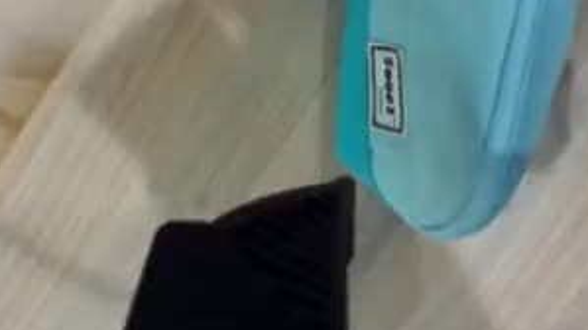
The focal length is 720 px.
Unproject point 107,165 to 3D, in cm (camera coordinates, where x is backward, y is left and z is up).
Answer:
(-30.2, 7.6, 0.0)

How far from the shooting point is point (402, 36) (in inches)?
9.74

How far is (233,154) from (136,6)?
0.235 feet

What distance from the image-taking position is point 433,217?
9.48 inches

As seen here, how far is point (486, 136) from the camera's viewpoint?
21.8cm

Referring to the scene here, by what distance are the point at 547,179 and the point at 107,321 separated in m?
0.211

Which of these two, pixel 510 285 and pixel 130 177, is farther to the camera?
pixel 510 285

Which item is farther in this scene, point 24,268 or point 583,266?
point 583,266

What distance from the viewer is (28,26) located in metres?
0.283

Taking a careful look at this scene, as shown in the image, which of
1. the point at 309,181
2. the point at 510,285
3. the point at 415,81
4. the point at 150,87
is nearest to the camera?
the point at 415,81

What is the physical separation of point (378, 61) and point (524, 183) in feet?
0.391

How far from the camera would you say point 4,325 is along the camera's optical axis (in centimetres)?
31.5

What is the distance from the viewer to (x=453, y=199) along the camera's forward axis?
0.232 metres

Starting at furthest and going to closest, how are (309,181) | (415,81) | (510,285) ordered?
(510,285), (309,181), (415,81)

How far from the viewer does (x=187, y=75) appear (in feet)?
0.973

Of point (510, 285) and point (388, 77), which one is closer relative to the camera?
point (388, 77)

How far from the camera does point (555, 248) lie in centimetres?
34.8

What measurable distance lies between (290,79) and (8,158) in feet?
0.381

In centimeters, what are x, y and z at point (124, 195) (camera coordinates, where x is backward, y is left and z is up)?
(-30.7, 7.0, -1.2)

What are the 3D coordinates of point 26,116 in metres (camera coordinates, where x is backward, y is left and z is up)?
(-0.292, 0.105, 0.019)

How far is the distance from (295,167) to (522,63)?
131 millimetres

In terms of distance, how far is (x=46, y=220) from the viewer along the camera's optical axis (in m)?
0.305

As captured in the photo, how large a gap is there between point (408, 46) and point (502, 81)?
0.044 metres
